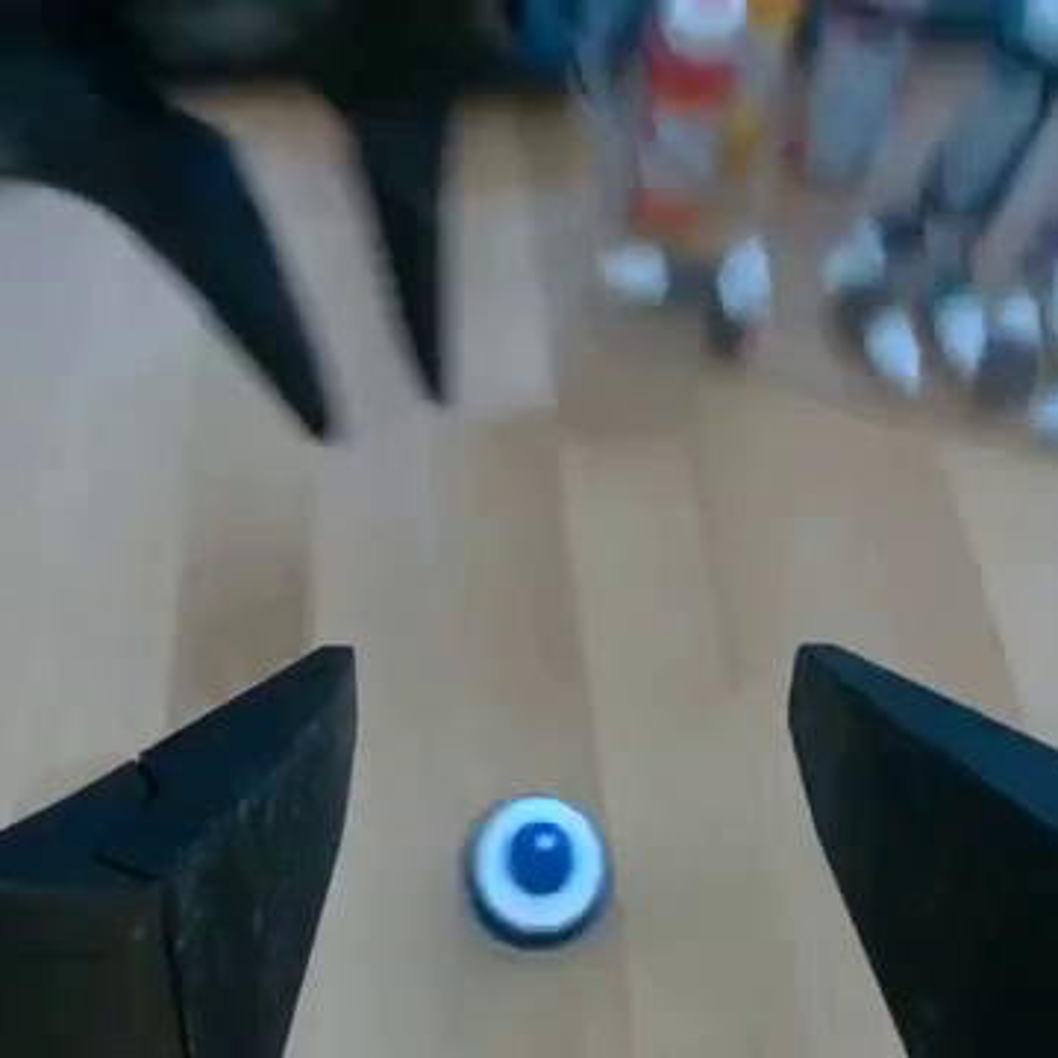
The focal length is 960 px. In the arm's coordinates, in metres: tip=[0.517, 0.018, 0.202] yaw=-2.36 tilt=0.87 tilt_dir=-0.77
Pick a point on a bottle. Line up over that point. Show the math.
Bottle: pixel (536, 865)
Spot straight below the gripper: (523, 936)
Error right in the picture ~ 0.003 m
Error up in the picture ~ 0.019 m
Picture right, in the arm's axes = (cos(yaw), sin(yaw)) = (cos(-2.36), sin(-2.36)) = (-0.710, -0.704)
Picture up, in the arm's axes = (-sin(yaw), cos(yaw)) = (0.704, -0.710)
Move = error right * picture right + error up * picture up = 0.003 * (-0.710, -0.704) + 0.019 * (0.704, -0.710) = (0.011, -0.016) m
Target = tip + move = (0.517, 0.018) + (0.011, -0.016) = (0.528, 0.002) m
Length of the move = sqrt(0.011**2 + (-0.016)**2) = 0.019 m
Lined up before moving (within 0.02 m)? 0.019 < 0.02, so yes
